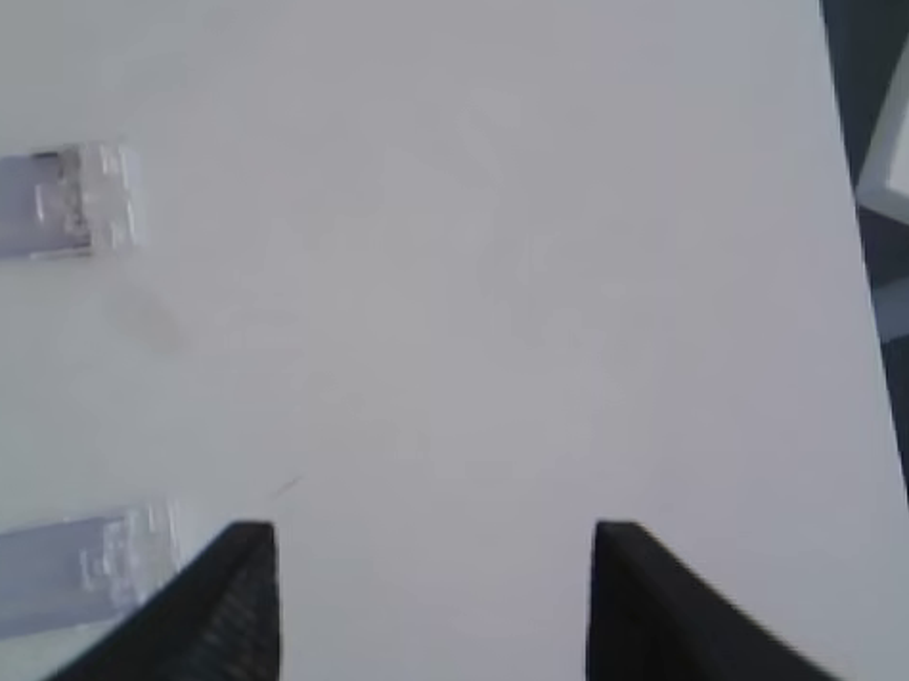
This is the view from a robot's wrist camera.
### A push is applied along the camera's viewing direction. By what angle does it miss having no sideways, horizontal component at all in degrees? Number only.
12

